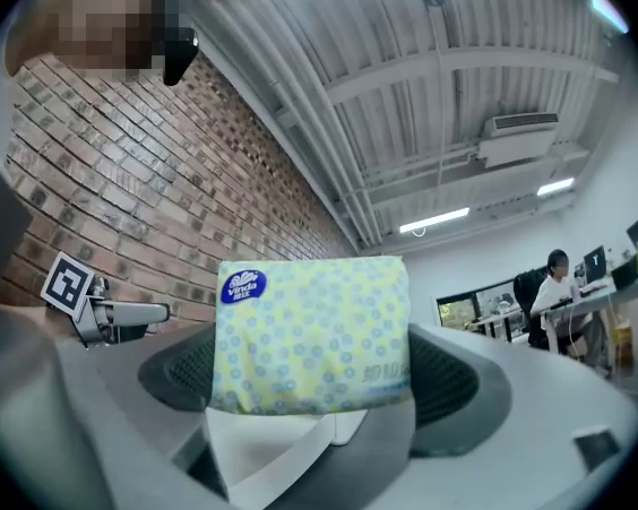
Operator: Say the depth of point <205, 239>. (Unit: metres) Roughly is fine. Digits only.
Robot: 0.57
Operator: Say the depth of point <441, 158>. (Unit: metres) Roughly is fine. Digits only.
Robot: 1.64
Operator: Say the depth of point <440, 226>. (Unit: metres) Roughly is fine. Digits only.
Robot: 3.08
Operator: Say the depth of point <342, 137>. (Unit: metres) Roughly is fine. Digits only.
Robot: 1.44
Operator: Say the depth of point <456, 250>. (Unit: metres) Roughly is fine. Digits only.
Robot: 3.14
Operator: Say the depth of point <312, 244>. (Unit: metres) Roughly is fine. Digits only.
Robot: 1.50
